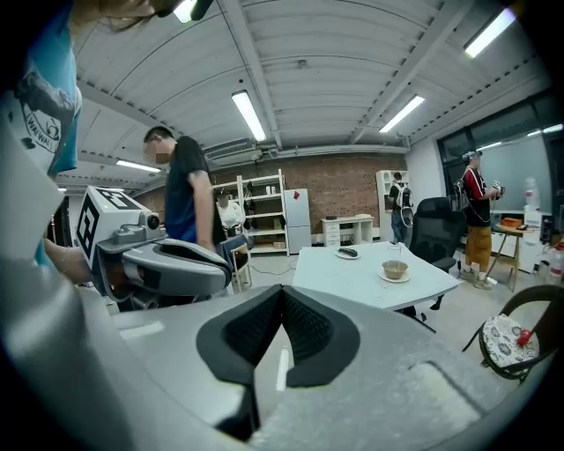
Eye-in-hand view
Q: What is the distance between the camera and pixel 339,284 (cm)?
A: 50.3
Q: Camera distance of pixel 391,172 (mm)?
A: 2871
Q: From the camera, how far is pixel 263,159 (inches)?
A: 134.2
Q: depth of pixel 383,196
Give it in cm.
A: 296.7
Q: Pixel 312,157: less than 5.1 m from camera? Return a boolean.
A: true
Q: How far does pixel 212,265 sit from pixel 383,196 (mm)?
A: 4001
